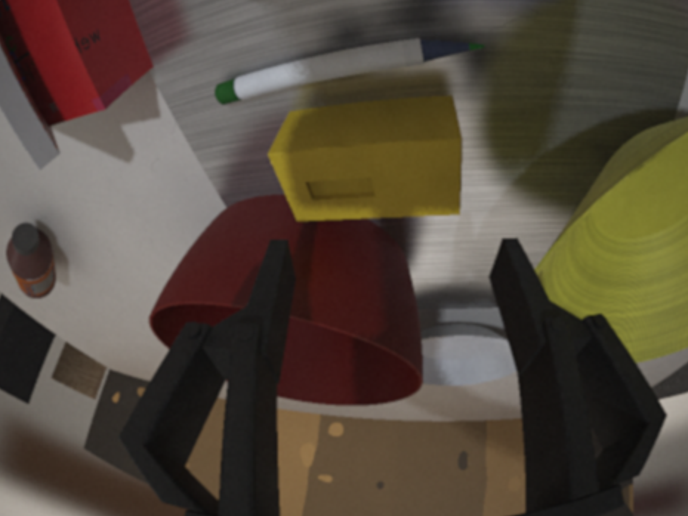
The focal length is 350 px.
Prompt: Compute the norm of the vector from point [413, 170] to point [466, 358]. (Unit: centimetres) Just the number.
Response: 28.0

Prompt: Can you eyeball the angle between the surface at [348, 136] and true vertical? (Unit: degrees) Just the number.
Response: 0

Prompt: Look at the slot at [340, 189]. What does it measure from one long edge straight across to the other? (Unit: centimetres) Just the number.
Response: 1.0

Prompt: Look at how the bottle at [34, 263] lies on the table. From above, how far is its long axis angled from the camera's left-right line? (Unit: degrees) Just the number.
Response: 50

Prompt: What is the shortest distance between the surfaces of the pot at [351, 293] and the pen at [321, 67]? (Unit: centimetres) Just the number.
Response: 6.1

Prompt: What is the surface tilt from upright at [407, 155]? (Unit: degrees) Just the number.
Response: 90

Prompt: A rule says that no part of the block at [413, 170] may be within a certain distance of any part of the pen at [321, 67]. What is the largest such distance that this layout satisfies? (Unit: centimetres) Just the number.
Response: 1.4

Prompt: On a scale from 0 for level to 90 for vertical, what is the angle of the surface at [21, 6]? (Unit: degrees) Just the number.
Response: 0

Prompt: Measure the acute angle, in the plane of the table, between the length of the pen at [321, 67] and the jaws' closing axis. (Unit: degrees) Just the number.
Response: 13

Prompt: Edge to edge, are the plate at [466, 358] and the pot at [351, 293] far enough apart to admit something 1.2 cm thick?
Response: yep

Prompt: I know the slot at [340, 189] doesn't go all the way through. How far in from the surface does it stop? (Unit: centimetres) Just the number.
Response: 0.3

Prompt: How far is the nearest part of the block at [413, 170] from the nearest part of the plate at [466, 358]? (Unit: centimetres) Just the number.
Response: 14.3

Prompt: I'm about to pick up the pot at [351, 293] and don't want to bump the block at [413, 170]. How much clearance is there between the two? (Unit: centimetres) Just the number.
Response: 1.0

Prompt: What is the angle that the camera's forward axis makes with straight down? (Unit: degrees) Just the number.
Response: 55

